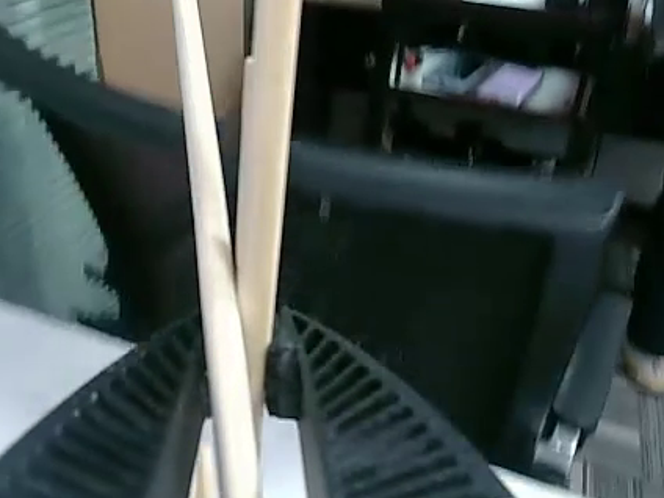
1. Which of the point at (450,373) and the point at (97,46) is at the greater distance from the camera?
The point at (97,46)
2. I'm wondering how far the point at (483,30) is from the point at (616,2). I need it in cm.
About 19.8 cm
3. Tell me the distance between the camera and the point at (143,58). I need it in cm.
About 102.7 cm
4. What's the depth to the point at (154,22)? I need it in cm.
About 103.1 cm
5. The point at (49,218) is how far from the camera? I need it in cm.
About 99.9 cm
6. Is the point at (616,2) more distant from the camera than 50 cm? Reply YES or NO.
YES
